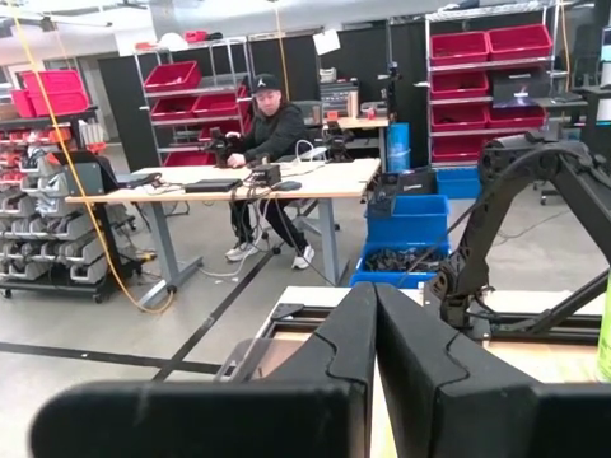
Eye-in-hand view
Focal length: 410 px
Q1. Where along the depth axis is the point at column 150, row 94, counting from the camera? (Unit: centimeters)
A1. roughly 517 centimeters

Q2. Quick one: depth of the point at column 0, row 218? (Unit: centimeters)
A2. roughly 306 centimeters

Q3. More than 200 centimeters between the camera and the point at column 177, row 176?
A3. yes

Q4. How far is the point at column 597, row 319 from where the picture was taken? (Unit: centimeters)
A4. roughly 73 centimeters

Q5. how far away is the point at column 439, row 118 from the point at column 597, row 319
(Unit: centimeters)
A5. roughly 405 centimeters

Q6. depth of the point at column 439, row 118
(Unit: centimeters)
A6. roughly 442 centimeters

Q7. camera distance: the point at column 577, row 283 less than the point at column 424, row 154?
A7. yes

